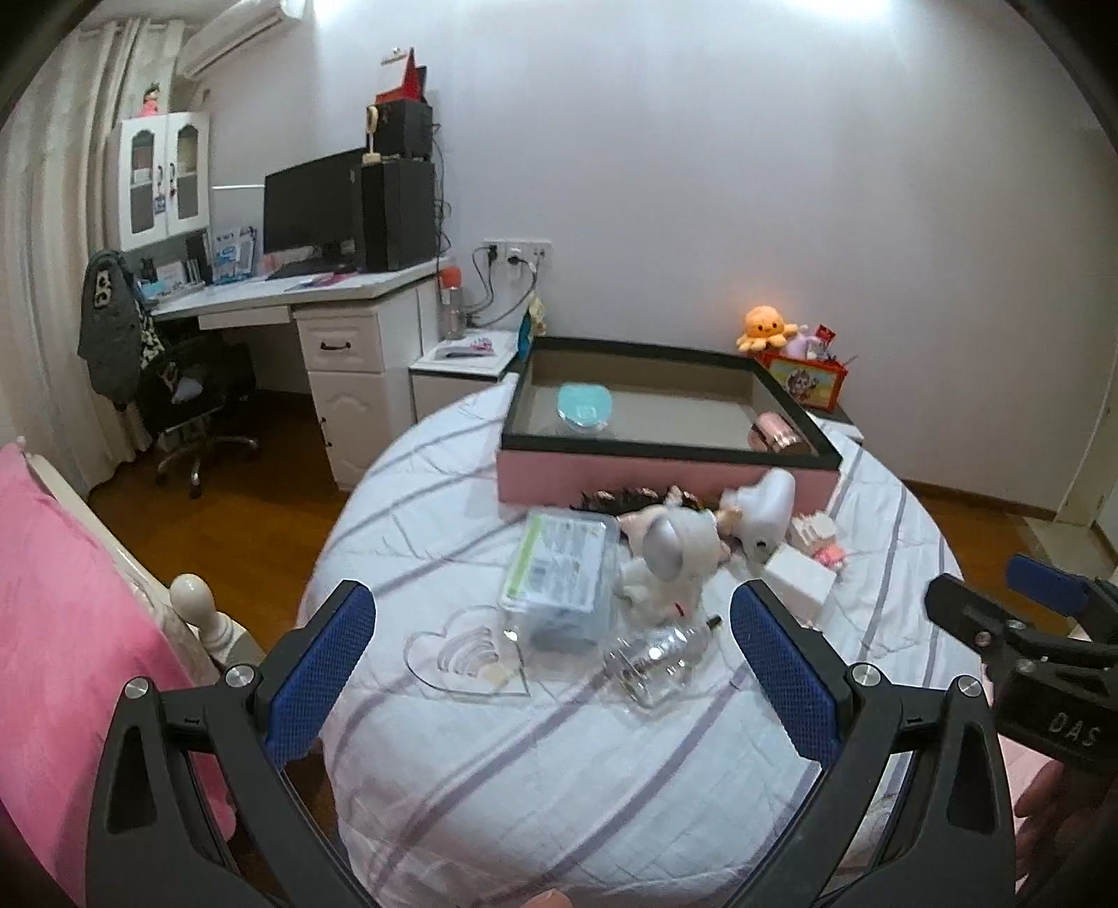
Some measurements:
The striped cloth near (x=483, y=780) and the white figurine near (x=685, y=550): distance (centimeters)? roughly 15.3 centimeters
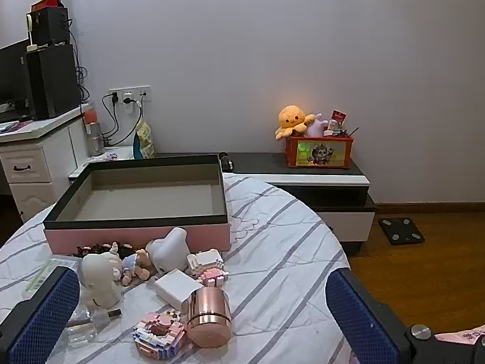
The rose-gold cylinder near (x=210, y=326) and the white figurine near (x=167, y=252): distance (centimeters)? roughly 12.3 centimeters
